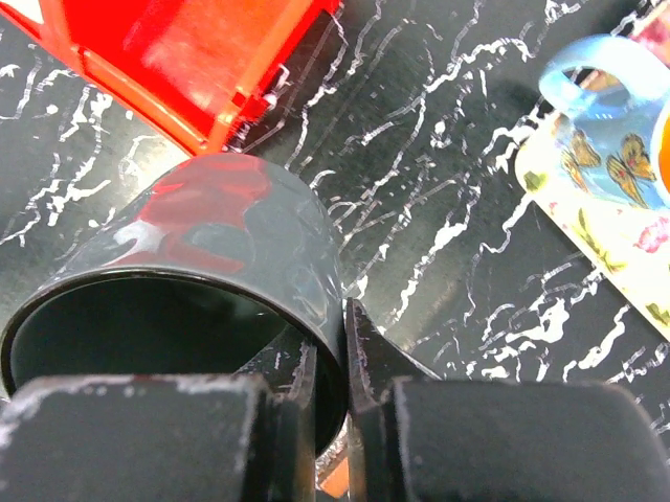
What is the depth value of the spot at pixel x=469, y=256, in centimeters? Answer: 34.1 cm
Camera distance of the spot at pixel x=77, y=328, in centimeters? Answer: 12.5 cm
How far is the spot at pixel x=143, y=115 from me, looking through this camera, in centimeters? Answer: 27.9 cm
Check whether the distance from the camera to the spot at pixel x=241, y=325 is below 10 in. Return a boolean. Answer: True
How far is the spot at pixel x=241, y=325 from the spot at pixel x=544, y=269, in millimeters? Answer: 275 mm
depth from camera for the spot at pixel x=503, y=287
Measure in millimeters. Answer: 347 mm
